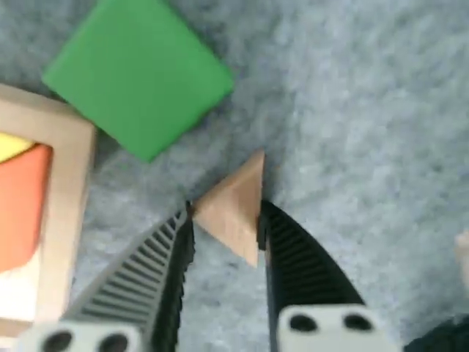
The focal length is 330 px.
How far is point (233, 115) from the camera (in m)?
0.10
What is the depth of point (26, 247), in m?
0.12
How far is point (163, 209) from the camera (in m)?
0.12
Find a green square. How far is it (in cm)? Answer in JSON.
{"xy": [140, 73], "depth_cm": 8.2}
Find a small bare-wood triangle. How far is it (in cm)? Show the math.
Location: (233, 202)
Edge pixels: (193, 204), (260, 208)
Apparent size = √((260 - 193)² + (208 - 204)²) = 67 px
Actual size ≈ 2.3 cm
Distance = focal length × actual size / apparent size = 330 × 2.3 / 67 = 11.3 cm
